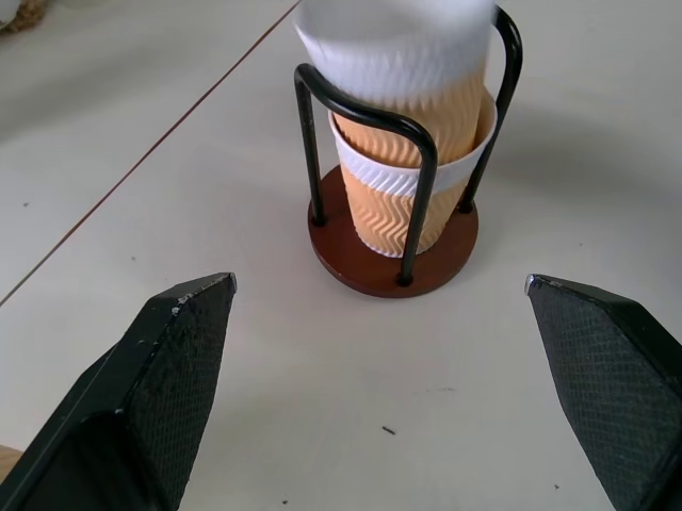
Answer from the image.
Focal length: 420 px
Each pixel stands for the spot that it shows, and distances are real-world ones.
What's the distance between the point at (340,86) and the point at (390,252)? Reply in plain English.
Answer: Around 10.4 cm, point to point.
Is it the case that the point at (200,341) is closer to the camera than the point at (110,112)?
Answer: yes
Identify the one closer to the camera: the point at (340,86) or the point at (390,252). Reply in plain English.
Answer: That would be the point at (340,86).
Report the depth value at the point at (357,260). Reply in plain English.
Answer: Depth: 23.6 cm.
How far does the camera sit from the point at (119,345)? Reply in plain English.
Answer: About 6.5 cm.
